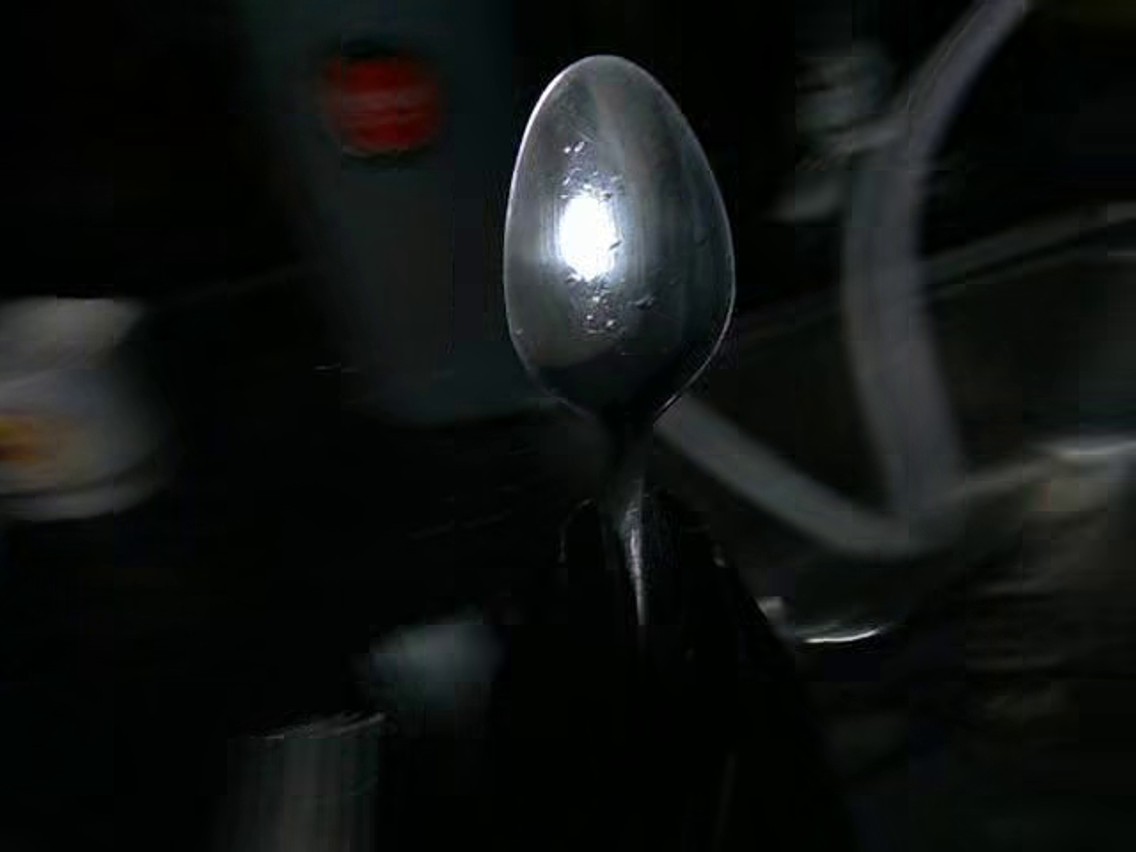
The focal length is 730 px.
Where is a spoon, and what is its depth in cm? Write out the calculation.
Pixel: (616, 229)
Edges: (519, 352), (714, 352)
Size in pixels = 714 − 519 = 195 px
Actual size ≈ 3.5 cm
Depth = focal length × actual size ÷ size in pixels = 730 × 3.5 ÷ 195 = 13.1 cm
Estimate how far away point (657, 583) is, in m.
0.09
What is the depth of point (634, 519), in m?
0.10
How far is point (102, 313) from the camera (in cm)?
37.0
